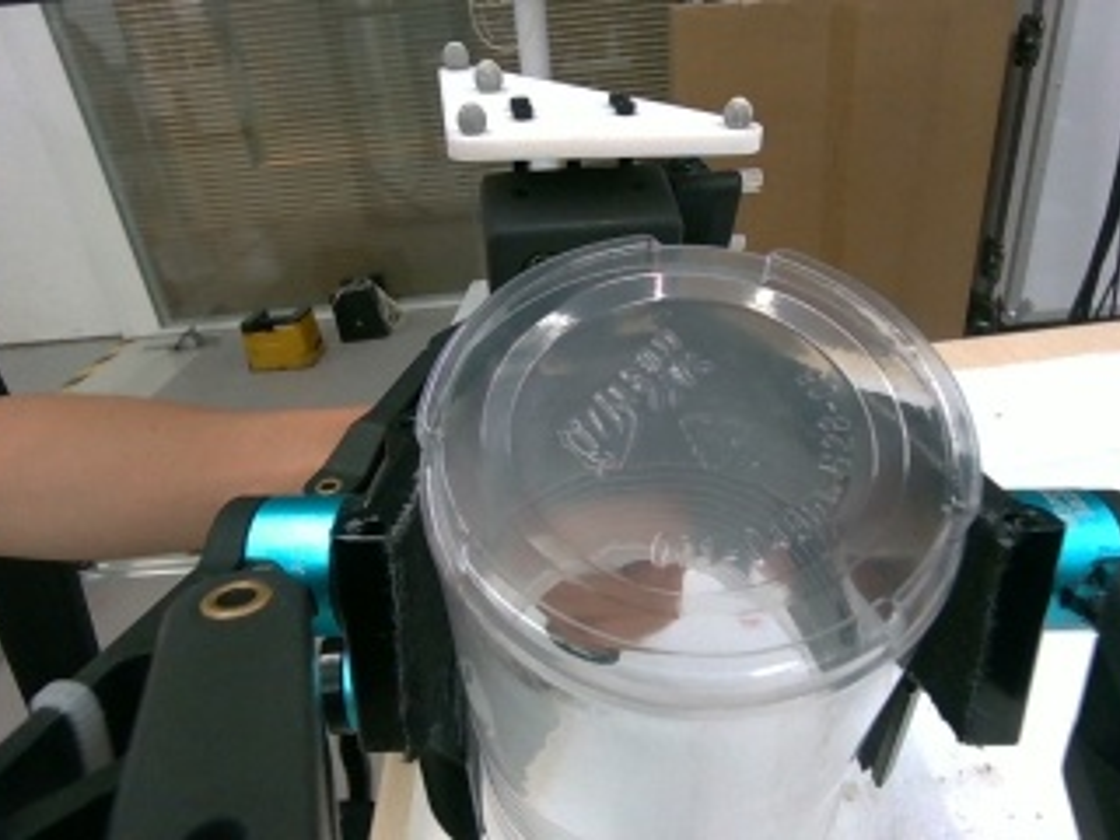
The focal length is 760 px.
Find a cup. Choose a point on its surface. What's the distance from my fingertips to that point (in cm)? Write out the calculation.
Where the fingertips would meet: at (640, 463), depth ~ 11.2 cm
Cup: at (701, 481), depth ~ 7.3 cm
Ahead = object depth - fingertip depth = 7.3 - 11.2 = -3.9 cm
Right of the fingertips ~ 0.3 cm
Down from the fingertips ~ -0.1 cm
Straight-line distance = sqrt(ahead**2 + right**2 + down**2) = sqrt((-3.9)**2 + 0.3**2 + (-0.1)**2) = 3.9 cm
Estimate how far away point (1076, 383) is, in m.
0.516
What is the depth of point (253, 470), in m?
0.314
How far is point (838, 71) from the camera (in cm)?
165.6
